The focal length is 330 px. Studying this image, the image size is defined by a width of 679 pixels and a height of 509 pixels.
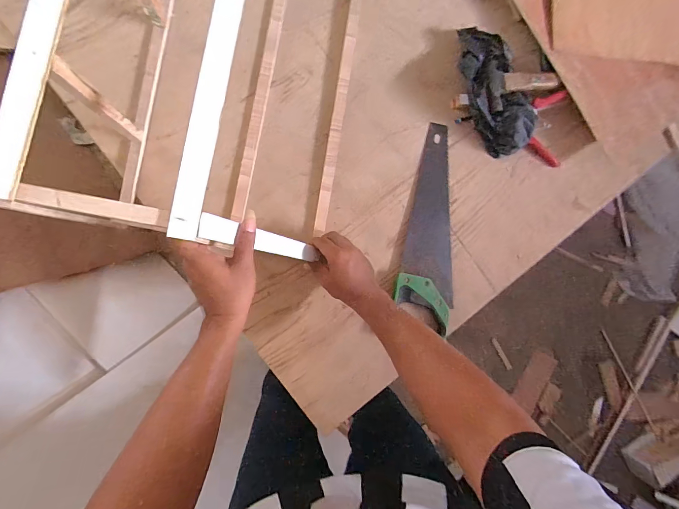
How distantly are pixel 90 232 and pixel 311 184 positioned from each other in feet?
2.70

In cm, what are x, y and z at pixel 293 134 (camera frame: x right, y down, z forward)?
(-8.5, -22.1, 60.2)

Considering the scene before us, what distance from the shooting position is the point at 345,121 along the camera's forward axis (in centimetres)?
60.9

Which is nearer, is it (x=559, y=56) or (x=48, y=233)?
(x=559, y=56)

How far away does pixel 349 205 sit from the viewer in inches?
24.02

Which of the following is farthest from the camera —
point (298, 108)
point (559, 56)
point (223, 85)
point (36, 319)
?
point (36, 319)

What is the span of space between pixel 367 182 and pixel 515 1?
0.45m

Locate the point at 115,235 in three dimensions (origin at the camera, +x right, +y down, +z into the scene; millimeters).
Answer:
(-726, -60, 1064)

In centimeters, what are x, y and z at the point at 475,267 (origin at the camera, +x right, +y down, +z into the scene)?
(26.6, 2.6, 64.1)

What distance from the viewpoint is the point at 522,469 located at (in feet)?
0.92

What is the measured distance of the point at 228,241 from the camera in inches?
15.82

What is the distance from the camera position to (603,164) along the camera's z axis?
0.64 m

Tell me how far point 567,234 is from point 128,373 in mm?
1134

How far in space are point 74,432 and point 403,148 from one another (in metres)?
0.98

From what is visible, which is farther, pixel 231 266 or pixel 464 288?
pixel 464 288

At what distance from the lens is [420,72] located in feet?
2.09

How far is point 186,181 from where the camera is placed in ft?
1.16

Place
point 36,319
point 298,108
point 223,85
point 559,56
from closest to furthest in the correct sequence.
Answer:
point 223,85
point 298,108
point 559,56
point 36,319

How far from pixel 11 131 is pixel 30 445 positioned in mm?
738

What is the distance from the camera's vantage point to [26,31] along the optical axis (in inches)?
13.54

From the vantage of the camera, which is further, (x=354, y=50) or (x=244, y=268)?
(x=354, y=50)

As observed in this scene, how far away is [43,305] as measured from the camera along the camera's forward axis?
0.90 meters

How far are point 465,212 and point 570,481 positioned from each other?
466mm
